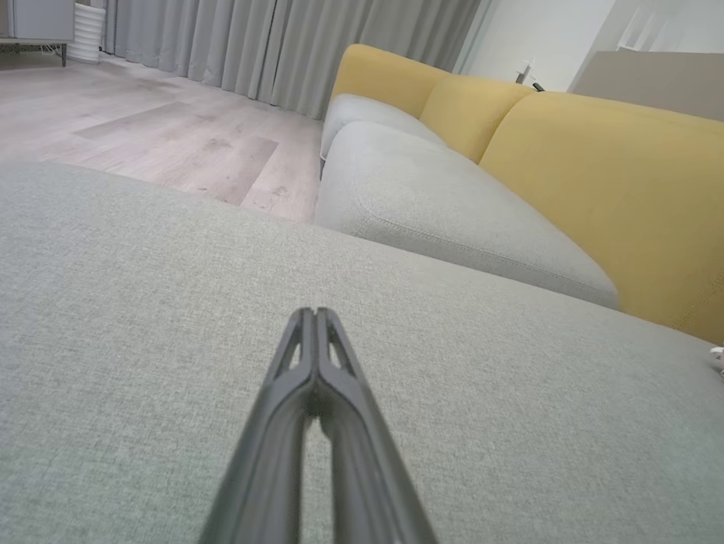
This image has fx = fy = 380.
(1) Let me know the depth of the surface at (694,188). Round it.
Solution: 0.76m.
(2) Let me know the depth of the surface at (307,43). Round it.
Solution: 3.20m.
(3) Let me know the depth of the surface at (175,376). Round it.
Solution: 0.18m.
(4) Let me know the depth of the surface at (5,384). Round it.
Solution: 0.14m.
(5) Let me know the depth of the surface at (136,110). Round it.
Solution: 1.87m.
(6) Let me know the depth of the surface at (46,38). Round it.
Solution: 1.92m.
